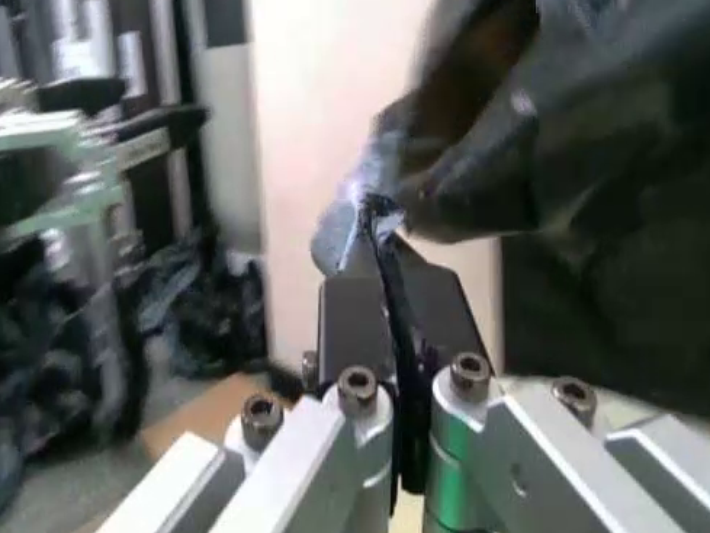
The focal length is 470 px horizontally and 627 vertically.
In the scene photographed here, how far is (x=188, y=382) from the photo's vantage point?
959mm

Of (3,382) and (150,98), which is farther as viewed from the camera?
(150,98)

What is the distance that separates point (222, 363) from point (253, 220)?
1.074 ft

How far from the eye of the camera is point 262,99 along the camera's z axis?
0.79m

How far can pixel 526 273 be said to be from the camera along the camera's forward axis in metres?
0.49

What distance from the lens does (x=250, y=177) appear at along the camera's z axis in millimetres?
1161

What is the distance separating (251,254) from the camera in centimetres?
122.8

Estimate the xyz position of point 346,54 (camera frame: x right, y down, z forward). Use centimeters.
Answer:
(-1.3, -22.2, 65.3)

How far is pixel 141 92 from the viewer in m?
1.08

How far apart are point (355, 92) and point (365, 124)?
3.7 centimetres

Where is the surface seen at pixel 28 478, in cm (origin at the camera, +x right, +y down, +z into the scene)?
(-51.1, 24.8, 70.9)

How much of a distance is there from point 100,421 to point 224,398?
19.1cm

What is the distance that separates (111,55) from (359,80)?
2.239 ft

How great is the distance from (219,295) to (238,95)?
0.36m

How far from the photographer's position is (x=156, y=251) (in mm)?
1171

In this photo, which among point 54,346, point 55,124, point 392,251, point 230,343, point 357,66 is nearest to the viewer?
point 392,251

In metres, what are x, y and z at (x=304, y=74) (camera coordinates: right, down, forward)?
(-0.079, -0.220, 0.714)

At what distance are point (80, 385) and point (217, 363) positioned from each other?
0.27 m

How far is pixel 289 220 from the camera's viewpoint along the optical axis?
80.5 centimetres

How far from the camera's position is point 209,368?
96.1cm

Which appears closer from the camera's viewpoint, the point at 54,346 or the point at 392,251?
the point at 392,251

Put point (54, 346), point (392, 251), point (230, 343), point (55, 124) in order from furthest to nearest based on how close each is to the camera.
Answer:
1. point (230, 343)
2. point (54, 346)
3. point (55, 124)
4. point (392, 251)

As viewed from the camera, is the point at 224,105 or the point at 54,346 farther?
the point at 224,105
